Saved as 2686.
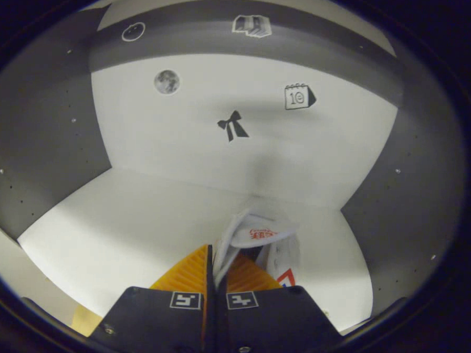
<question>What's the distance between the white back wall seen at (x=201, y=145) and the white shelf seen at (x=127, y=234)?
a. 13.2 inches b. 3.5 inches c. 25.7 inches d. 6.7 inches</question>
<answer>d.</answer>
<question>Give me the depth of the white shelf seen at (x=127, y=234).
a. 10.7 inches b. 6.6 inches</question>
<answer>b.</answer>
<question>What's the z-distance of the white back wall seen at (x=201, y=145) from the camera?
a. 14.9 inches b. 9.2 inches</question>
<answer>b.</answer>
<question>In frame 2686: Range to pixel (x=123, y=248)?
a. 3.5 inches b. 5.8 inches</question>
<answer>b.</answer>
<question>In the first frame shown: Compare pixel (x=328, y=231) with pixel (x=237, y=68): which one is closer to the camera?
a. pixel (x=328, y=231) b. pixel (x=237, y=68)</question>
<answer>b.</answer>
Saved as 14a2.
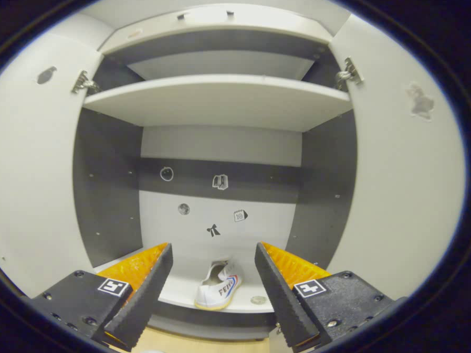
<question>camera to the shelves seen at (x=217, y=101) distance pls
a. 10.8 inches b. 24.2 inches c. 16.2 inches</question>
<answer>a.</answer>
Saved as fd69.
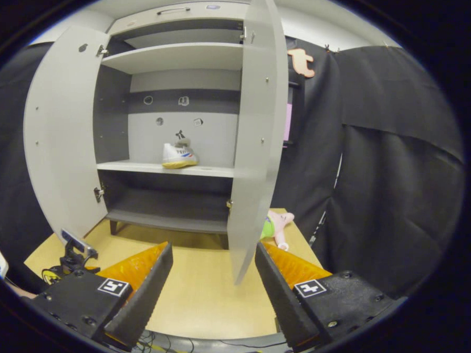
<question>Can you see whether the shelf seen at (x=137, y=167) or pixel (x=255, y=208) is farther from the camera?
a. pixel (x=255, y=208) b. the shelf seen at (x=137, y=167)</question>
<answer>b.</answer>
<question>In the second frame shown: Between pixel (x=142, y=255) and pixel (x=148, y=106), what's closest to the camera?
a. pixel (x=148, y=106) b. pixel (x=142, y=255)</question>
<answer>b.</answer>
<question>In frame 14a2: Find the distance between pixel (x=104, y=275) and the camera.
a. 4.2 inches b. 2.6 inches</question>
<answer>b.</answer>
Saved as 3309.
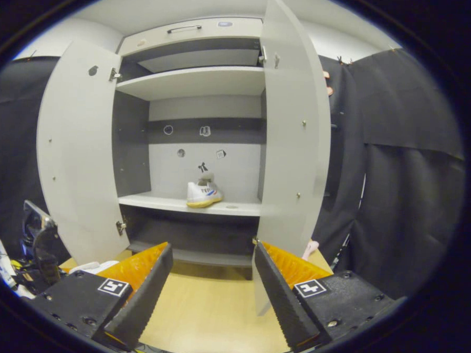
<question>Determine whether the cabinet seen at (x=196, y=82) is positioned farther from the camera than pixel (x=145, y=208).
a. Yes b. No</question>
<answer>b.</answer>
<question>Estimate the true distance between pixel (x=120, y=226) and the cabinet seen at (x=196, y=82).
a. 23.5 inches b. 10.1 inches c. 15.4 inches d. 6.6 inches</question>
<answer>a.</answer>
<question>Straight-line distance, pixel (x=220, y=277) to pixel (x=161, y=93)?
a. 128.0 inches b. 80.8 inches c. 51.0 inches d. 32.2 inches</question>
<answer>d.</answer>
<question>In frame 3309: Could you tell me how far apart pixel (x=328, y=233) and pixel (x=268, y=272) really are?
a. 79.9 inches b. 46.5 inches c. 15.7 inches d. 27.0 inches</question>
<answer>b.</answer>
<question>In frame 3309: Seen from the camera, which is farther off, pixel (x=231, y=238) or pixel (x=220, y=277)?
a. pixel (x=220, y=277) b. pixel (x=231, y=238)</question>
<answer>b.</answer>
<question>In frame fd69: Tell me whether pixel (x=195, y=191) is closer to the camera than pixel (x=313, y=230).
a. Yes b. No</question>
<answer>a.</answer>
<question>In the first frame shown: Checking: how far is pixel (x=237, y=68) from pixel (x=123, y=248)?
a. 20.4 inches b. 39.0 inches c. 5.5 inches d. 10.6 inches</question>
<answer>d.</answer>
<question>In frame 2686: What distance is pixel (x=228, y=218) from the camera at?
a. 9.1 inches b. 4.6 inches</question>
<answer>a.</answer>
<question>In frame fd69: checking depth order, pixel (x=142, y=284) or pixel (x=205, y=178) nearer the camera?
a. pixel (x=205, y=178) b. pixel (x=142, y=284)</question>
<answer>b.</answer>
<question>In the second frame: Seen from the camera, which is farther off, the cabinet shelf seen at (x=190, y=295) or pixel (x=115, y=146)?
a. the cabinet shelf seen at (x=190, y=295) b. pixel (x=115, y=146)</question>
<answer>b.</answer>
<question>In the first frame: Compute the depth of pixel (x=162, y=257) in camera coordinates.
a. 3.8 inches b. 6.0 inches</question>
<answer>b.</answer>
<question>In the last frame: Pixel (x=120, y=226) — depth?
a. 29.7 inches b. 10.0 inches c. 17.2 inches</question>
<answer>c.</answer>
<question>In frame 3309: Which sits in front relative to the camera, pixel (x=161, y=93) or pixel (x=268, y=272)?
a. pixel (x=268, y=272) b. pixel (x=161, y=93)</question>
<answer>a.</answer>
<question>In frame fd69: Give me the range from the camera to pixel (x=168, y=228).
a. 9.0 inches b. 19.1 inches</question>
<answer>b.</answer>
